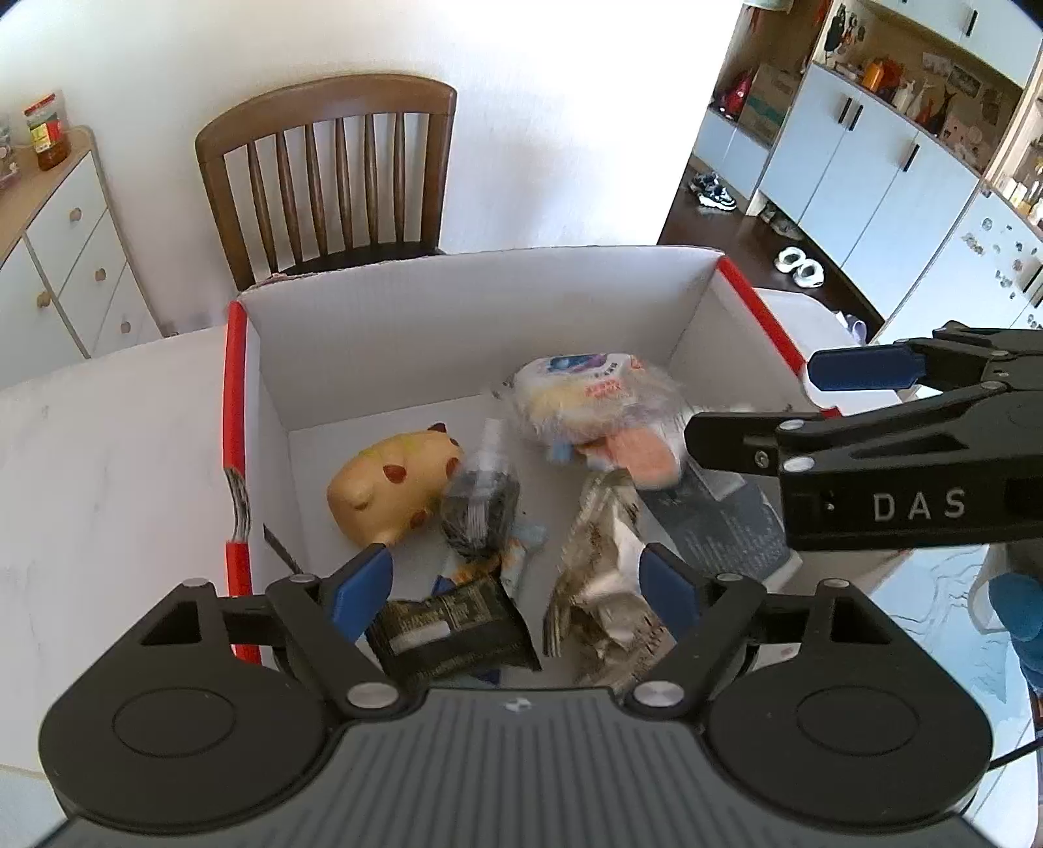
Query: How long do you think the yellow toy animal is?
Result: 2.8 inches.
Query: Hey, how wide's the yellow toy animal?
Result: 1.8 inches.
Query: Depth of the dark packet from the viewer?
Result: 7.4 inches.
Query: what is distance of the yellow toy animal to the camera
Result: 8.5 inches.
